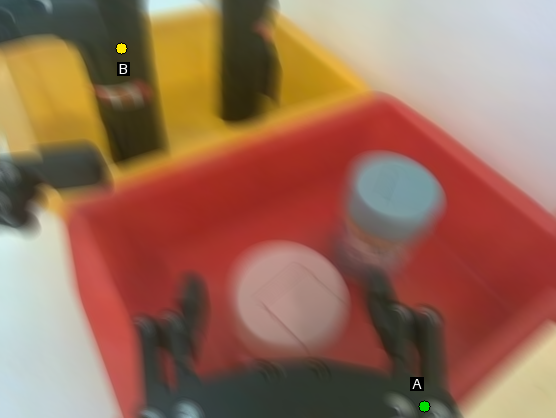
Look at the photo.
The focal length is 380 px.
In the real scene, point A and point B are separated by 23.1 centimeters, point to point.
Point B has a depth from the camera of 22.0 centimeters.
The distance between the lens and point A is 10.6 centimeters.
